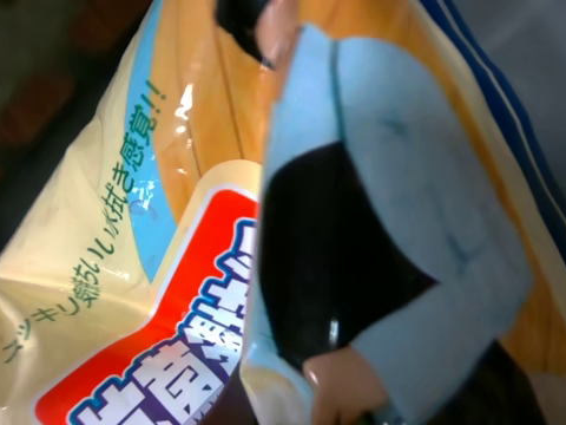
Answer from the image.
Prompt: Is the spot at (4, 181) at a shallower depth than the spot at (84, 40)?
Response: No.

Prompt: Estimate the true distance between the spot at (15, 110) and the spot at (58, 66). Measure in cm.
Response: The vector from the spot at (15, 110) to the spot at (58, 66) has a length of 1.7 centimeters.

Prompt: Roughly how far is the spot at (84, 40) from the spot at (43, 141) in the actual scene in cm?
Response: Measured in 3D, the distance from the spot at (84, 40) to the spot at (43, 141) is 3.6 centimeters.

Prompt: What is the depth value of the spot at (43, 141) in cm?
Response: The depth at the spot at (43, 141) is 11.7 centimeters.

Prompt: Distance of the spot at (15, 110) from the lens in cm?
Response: The spot at (15, 110) sits 10.4 centimeters from the camera.

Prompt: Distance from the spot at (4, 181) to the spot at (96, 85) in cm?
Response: From the spot at (96, 85) to the spot at (4, 181) it is 4.4 centimeters.

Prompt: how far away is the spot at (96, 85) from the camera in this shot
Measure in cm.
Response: The camera sees the spot at (96, 85) at a depth of 11.1 centimeters.

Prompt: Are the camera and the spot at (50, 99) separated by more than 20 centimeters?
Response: No.

